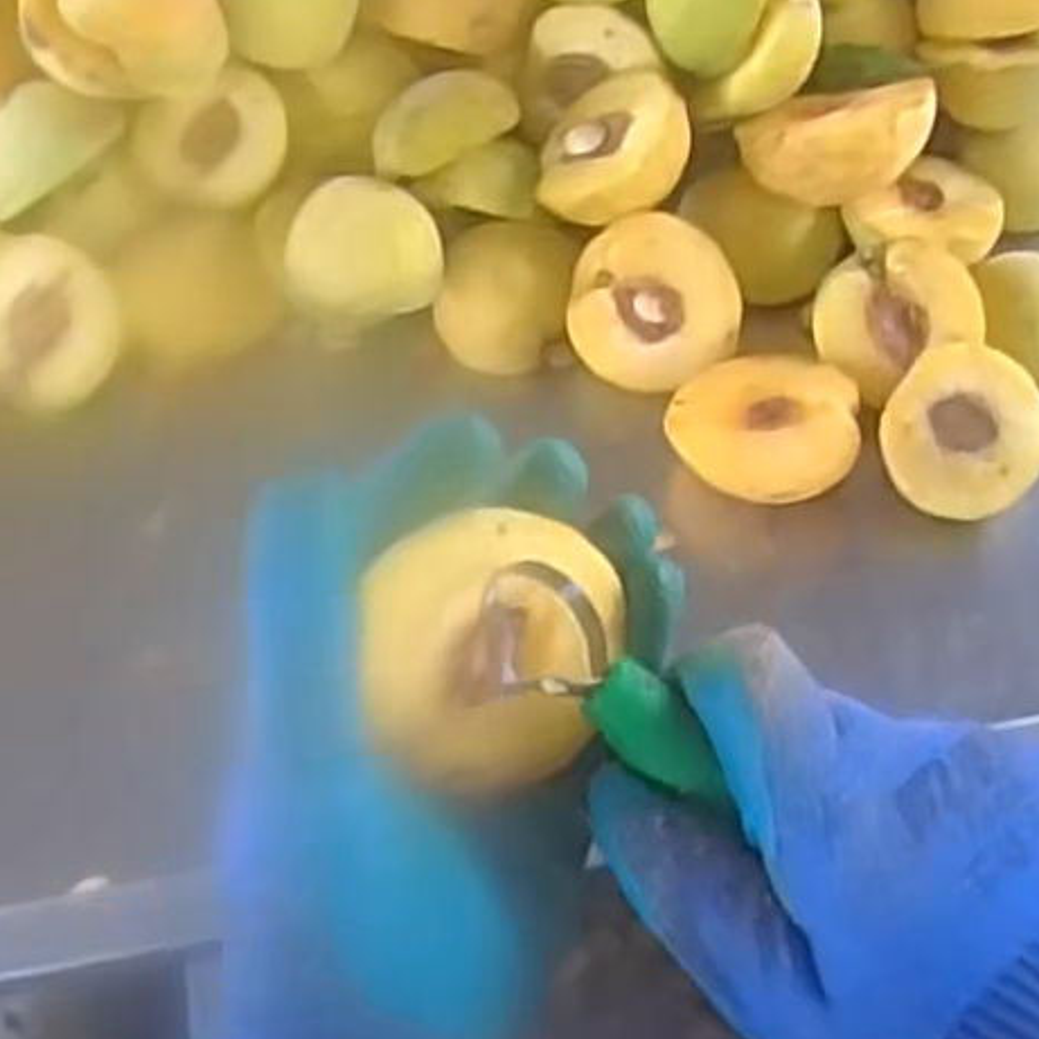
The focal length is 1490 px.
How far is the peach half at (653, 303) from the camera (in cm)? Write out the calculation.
Edges: (653, 211), (653, 394)
True size ≈ 7.4 cm
Size in the image = 394 - 211 = 183 px
Distance from the camera = focal length · true size / size in the image = 1490 · 7.4 / 183 = 60.3 cm
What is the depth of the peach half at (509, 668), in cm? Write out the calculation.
Edges: (491, 506), (491, 794)
True size ≈ 6.6 cm
Size in the image = 794 - 506 = 288 px
Distance from the camera = focal length · true size / size in the image = 1490 · 6.6 / 288 = 34.1 cm
